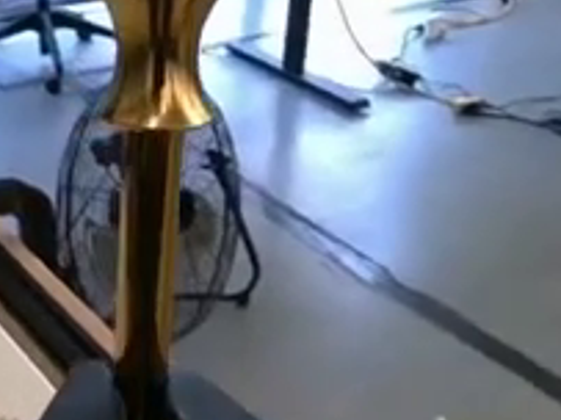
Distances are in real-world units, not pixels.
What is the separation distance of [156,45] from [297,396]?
5.851 feet

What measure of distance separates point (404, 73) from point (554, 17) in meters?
1.063

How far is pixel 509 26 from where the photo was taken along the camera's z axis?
4.083m

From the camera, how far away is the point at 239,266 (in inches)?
83.11

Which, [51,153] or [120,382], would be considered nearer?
[120,382]

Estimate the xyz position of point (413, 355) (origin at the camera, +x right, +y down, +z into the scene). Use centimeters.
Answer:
(26.7, 30.9, 200.5)

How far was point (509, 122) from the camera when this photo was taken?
3203 millimetres

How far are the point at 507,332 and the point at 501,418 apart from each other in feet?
1.001

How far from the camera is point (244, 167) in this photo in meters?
2.772

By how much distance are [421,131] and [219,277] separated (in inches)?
52.43

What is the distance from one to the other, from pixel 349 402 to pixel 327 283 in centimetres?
43.5

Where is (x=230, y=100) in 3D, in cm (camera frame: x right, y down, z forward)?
(-18.8, -38.7, 325.5)

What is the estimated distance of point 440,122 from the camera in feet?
10.404

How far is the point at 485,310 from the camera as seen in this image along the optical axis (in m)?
2.191

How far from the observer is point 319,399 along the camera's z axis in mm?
1833

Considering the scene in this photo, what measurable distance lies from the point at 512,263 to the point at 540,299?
154mm

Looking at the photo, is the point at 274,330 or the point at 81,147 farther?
the point at 274,330

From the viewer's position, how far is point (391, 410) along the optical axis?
182.7cm

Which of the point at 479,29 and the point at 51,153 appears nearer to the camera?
the point at 51,153

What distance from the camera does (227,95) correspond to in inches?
129.20

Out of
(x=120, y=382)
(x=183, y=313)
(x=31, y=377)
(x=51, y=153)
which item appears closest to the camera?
(x=120, y=382)

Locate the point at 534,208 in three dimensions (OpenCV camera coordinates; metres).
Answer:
(0.665, 0.000, 2.669)

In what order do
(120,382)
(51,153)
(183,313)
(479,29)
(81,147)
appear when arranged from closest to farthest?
(120,382)
(81,147)
(183,313)
(51,153)
(479,29)
